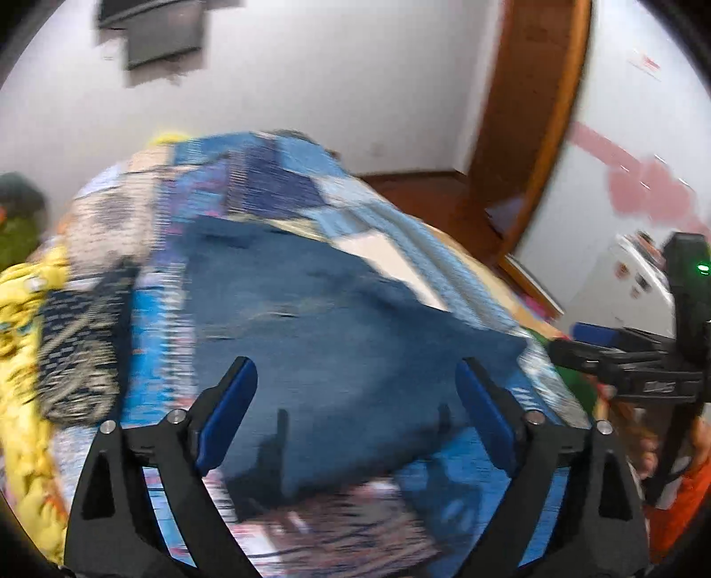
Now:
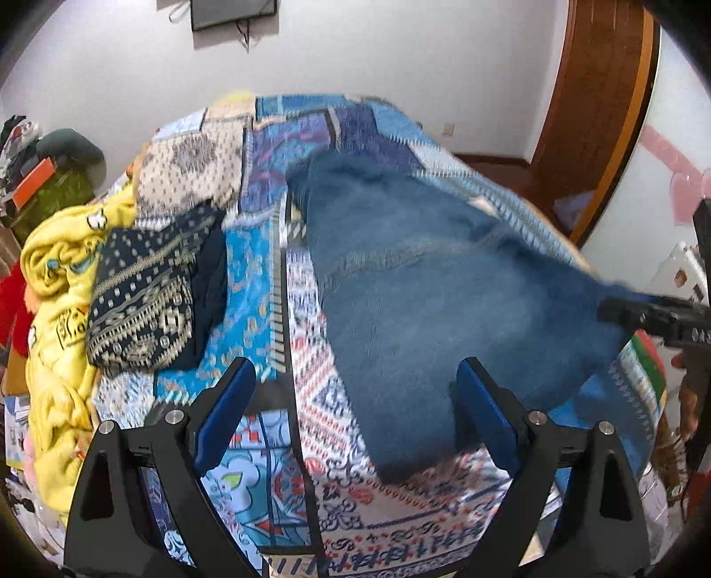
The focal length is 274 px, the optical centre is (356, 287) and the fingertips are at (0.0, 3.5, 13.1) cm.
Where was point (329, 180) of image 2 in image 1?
[199, 247]
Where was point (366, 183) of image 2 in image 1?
[230, 247]
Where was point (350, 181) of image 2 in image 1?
[215, 247]
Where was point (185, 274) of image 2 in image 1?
[109, 336]
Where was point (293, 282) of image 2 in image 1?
[179, 345]
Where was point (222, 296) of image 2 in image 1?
[128, 359]
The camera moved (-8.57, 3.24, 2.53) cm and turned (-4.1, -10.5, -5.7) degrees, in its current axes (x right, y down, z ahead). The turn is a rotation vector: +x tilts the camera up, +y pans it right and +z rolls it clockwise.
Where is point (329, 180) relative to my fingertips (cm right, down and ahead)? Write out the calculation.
Match in image 1: (199, 247)
Lens distortion: too large to triangulate
Depth by eye ≈ 25.4 cm
Right of the camera ≈ -2.6 cm
Down from the camera ≈ -10.5 cm
Offset = (right, down, depth) - fingertips = (-2.6, -10.5, 25.4) - (0.0, 3.5, 13.1) = (-2.6, -14.0, 12.3) cm
Would the fingertips close on that exact spot? no
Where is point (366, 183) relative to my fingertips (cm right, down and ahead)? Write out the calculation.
Match in image 1: (230, 247)
Lens distortion: too large to triangulate
Depth by eye ≈ 24.8 cm
Right of the camera ≈ 1.0 cm
Down from the camera ≈ -9.9 cm
Offset = (right, down, depth) - fingertips = (1.0, -9.9, 24.8) - (0.0, 3.5, 13.1) = (1.0, -13.4, 11.7) cm
Would the fingertips close on that exact spot? no
